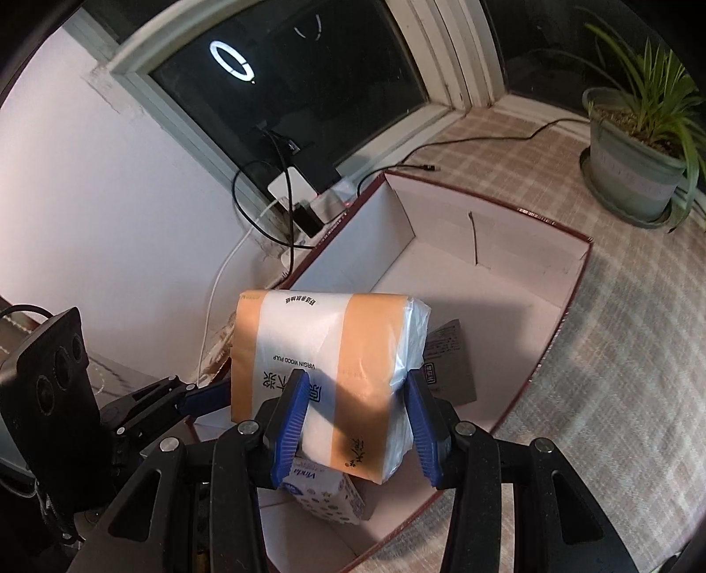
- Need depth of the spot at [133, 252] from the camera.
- The depth is 23.9 cm.
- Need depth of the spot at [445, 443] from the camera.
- The depth is 6.8 cm.
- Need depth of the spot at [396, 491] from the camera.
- The depth is 19.1 cm.
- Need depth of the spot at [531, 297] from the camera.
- The depth is 20.4 cm.
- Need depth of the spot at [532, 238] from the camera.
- The depth is 15.9 cm.
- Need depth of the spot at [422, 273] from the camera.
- The depth is 27.1 cm.
